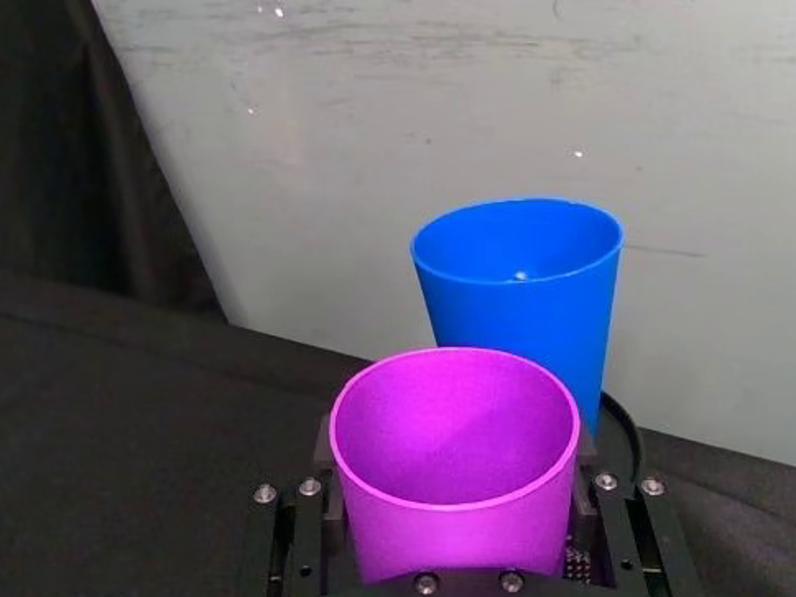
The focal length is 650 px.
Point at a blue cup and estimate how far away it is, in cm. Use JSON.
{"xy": [540, 296], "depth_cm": 18.0}
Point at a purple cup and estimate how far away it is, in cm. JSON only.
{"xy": [451, 438], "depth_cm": 15.2}
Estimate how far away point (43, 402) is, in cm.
45.8
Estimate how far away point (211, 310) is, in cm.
97.9
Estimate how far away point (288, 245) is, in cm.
87.4
